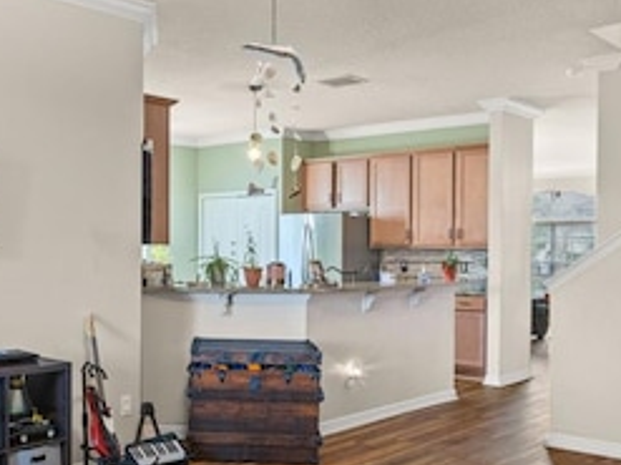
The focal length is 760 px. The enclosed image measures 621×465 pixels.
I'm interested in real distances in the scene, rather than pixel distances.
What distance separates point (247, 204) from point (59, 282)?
559 cm

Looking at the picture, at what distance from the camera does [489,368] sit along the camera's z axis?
323 inches

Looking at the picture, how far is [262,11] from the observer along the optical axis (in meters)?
4.82

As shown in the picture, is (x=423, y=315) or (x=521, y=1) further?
(x=423, y=315)

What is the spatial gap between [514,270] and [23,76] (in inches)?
225

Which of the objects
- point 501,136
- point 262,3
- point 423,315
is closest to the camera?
point 262,3

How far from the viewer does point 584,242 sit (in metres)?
14.2

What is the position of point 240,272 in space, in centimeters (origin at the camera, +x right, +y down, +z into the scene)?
(-61, 34, 639)

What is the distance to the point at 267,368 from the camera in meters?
4.87

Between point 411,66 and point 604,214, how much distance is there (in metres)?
1.78

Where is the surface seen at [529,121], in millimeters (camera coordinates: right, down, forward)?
(2091, -1099, 8556)

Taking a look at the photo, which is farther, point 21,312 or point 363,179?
point 363,179

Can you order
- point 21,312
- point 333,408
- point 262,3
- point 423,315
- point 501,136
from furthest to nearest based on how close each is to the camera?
1. point 501,136
2. point 423,315
3. point 333,408
4. point 262,3
5. point 21,312

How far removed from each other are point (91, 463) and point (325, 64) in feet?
11.8

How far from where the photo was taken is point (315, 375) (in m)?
4.88

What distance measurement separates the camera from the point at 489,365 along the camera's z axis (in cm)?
821

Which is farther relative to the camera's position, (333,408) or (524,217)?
(524,217)

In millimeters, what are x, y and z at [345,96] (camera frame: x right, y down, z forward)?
(266, -1268, 7535)

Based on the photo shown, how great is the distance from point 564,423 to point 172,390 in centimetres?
270

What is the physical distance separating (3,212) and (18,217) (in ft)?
0.32

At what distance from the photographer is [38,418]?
3612mm

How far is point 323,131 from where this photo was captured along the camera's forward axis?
31.6 feet

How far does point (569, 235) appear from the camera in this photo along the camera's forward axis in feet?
47.1
